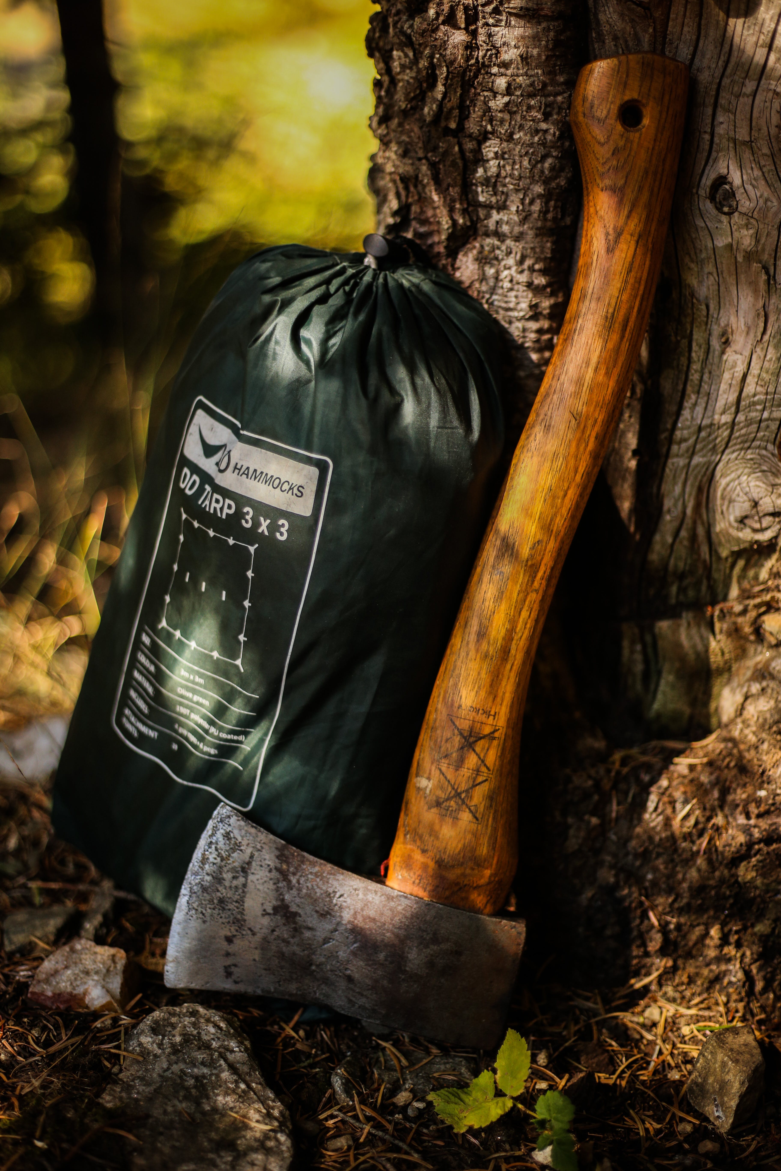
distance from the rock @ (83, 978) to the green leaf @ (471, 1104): 0.159 m.
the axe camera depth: 0.406 m.
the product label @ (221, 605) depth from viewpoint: 0.417 m.
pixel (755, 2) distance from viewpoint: 0.376 m.
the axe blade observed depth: 0.400 m.
